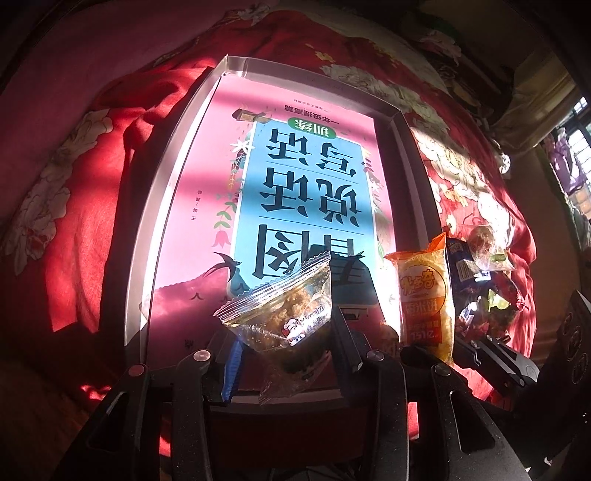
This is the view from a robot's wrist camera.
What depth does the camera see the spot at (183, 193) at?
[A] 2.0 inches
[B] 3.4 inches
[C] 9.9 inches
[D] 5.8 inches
[D] 5.8 inches
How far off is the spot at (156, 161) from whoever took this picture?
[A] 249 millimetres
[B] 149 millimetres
[B] 149 millimetres
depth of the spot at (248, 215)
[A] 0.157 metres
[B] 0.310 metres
[A] 0.157 metres
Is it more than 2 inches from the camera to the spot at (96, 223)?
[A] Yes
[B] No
[A] Yes
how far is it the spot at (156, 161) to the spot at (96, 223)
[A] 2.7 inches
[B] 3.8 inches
[A] 2.7 inches
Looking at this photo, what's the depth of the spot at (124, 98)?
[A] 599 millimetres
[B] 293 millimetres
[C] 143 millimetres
[C] 143 millimetres
